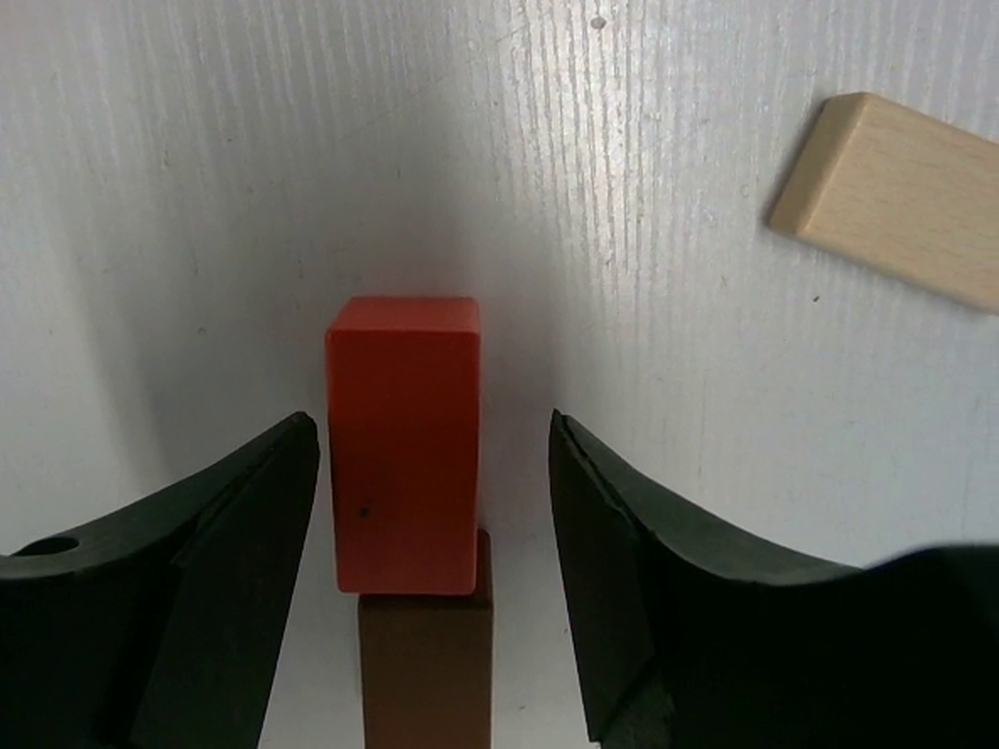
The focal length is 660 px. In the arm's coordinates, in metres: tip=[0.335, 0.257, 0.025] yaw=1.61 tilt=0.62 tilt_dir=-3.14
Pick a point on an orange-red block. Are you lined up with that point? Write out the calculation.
Orange-red block: pixel (404, 356)
Spot straight below the gripper: (431, 427)
Offset right in the picture ≈ -0.004 m
Offset up in the picture ≈ 0.023 m
Picture right, in the arm's axes = (cos(yaw), sin(yaw)) = (cos(1.61), sin(1.61)) = (-0.039, 0.999)
Picture up, in the arm's axes = (-sin(yaw), cos(yaw)) = (-0.999, -0.039)
Move = offset right × picture right + offset up × picture up = -0.004 × (-0.039, 0.999) + 0.023 × (-0.999, -0.039) = (-0.023, -0.005) m
Target = tip + move = (0.335, 0.257) + (-0.023, -0.005) = (0.312, 0.252) m
Length of the move = √((-0.023)² + (-0.005)²) = 0.024 m
Lined up (within 0.02 m)? 0.024 ≥ 0.02, so no
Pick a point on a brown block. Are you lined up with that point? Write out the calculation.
Brown block: pixel (427, 646)
Spot straight below the gripper: (431, 427)
Offset right in the picture ≈ -0.001 m
Offset up in the picture ≈ -0.045 m
Picture right, in the arm's axes = (cos(yaw), sin(yaw)) = (cos(1.61), sin(1.61)) = (-0.039, 0.999)
Picture up, in the arm's axes = (-sin(yaw), cos(yaw)) = (-0.999, -0.039)
Move = offset right × picture right + offset up × picture up = -0.001 × (-0.039, 0.999) + (-0.045) × (-0.999, -0.039) = (0.045, 0.001) m
Target = tip + move = (0.335, 0.257) + (0.045, 0.001) = (0.380, 0.258) m
Length of the move = √(0.045² + 0.001²) = 0.045 m
Lined up (within 0.02 m)? 0.045 ≥ 0.02, so no
